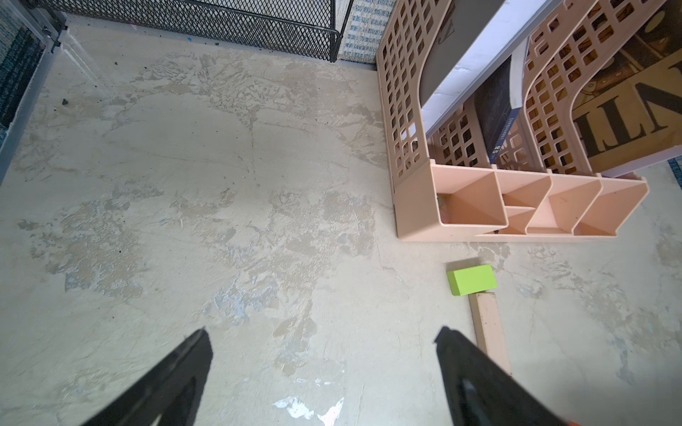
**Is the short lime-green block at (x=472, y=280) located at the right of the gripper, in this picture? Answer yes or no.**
yes

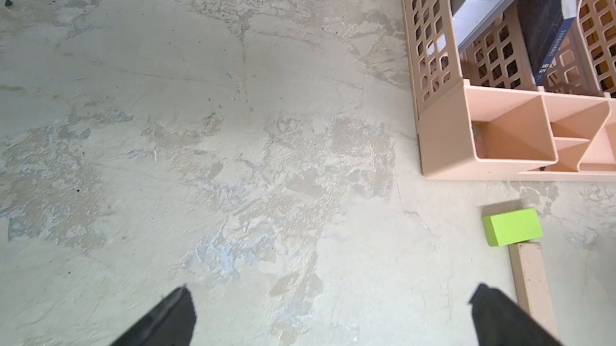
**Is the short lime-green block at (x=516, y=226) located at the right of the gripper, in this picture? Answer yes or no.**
yes

